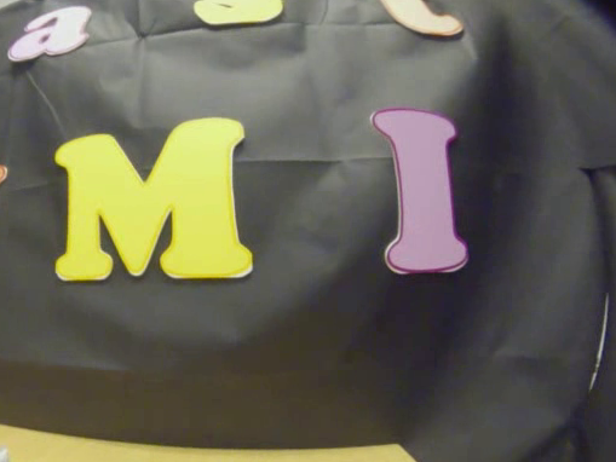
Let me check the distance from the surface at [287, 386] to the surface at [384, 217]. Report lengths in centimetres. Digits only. 35.7
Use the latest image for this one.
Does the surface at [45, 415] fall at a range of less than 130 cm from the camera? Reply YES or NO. YES
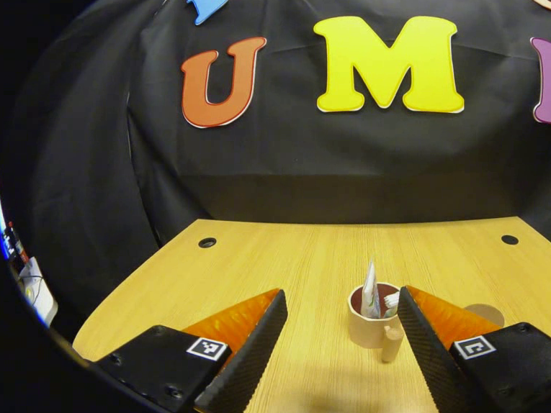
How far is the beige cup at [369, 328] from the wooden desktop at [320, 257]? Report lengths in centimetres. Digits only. 26.3
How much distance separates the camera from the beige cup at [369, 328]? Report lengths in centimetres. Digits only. 21.8
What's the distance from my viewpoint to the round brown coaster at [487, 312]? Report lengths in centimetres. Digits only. 21.6
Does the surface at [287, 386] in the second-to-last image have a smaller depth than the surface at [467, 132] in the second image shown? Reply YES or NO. NO
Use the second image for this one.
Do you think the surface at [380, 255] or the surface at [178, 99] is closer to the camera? surface at [380, 255]
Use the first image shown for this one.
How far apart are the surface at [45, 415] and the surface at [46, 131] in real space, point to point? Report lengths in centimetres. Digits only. 70.3
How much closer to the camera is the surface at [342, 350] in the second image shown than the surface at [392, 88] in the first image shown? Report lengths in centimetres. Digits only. 43.6
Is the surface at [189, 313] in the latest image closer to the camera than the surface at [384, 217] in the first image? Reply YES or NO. YES
